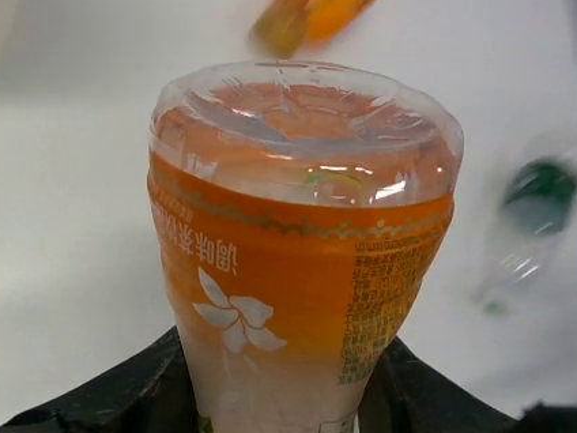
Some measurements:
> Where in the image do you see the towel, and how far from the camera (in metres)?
No towel in this image
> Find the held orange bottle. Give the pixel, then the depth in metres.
[302, 259], 0.084 metres
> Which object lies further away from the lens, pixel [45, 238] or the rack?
Not found
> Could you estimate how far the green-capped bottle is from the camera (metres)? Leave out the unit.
0.549
